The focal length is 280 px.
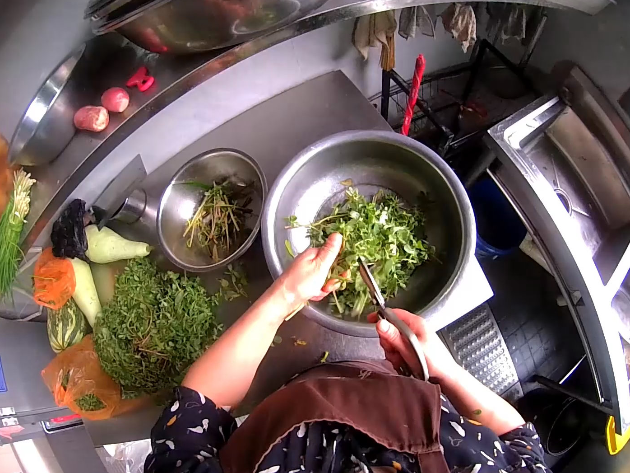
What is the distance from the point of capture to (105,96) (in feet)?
0.894

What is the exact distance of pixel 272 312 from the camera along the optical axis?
0.332 m

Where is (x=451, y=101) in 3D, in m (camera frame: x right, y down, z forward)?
(0.619, -0.634, 1.052)

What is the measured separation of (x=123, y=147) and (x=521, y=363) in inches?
81.64

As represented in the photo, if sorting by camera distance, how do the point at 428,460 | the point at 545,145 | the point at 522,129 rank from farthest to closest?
the point at 545,145, the point at 522,129, the point at 428,460

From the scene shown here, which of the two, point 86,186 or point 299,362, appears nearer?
point 299,362

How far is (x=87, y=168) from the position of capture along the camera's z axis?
302 millimetres

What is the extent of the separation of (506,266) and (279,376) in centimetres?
124.8

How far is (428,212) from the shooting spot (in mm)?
559

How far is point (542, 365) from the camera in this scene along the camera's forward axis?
1125 millimetres

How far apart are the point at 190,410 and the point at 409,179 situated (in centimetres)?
58.8

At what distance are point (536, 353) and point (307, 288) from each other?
167.6cm

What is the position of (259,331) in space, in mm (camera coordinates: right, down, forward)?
(-70, 118, 330)

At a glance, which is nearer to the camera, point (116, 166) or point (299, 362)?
point (299, 362)

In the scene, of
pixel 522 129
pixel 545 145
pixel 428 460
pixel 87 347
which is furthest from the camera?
pixel 545 145

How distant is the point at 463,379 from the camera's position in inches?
11.47

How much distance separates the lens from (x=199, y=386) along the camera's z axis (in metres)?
0.291

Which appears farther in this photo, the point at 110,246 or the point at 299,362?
the point at 110,246

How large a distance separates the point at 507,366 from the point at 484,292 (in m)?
1.133

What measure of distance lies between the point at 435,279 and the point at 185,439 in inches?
20.06

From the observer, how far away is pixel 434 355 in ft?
0.988

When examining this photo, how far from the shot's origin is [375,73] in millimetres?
806

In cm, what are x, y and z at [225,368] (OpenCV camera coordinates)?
(-11.4, 16.4, 30.8)
